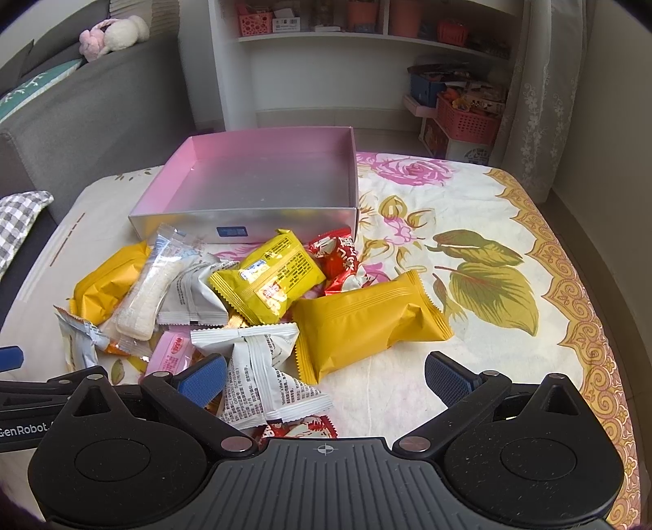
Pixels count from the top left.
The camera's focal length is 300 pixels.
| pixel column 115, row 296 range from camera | 24.5 centimeters |
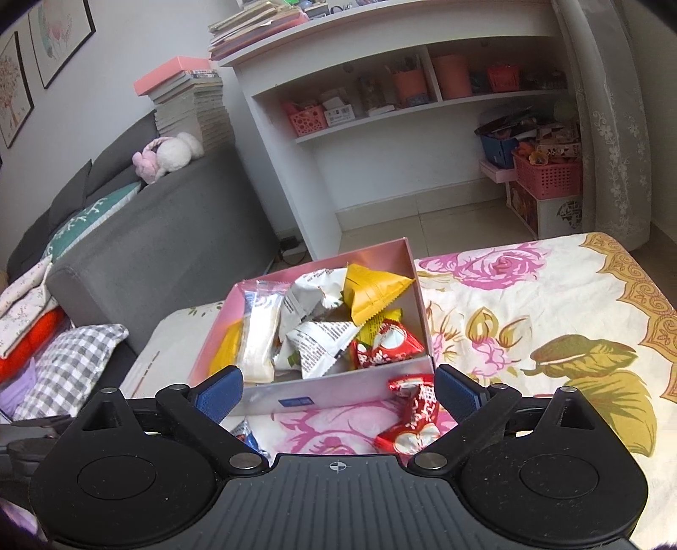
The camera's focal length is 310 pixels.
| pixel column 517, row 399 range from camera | 7.8 centimeters |
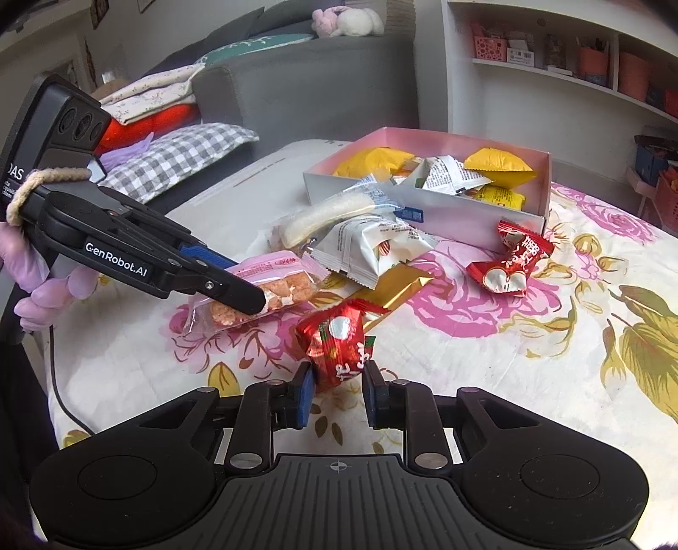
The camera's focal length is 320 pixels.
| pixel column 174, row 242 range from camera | 20.4 centimeters |
